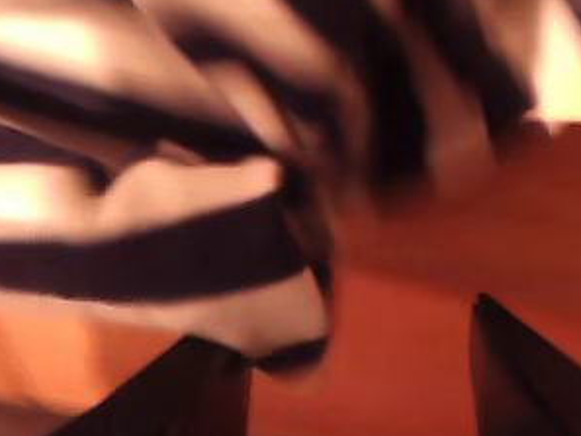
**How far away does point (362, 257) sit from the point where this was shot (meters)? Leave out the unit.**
0.182

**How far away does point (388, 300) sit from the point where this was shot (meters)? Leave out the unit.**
0.183

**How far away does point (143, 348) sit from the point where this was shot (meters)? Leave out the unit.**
0.199

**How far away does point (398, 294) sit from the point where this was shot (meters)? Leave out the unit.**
0.183

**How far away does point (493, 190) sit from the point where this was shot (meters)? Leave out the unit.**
0.171

